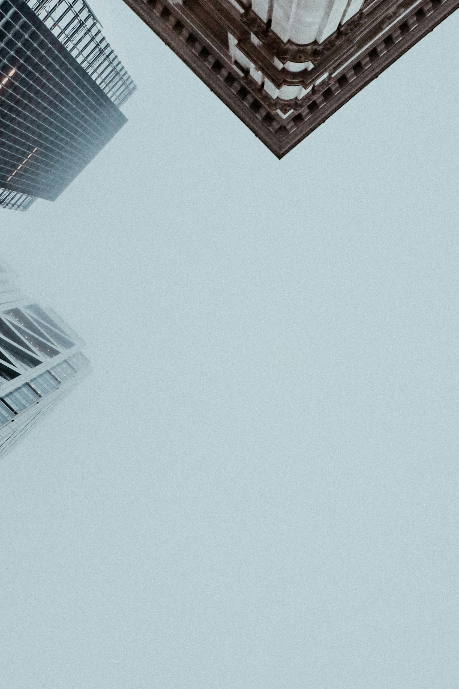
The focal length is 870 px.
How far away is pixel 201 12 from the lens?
97.0 ft

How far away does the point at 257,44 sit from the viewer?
26.1m

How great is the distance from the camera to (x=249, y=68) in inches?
1221

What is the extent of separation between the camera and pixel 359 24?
26016 millimetres

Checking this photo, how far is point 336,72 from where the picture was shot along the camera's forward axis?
30911 millimetres

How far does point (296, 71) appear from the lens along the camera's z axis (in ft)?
84.6

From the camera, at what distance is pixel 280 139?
3464 cm

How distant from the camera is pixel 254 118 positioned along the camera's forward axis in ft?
118
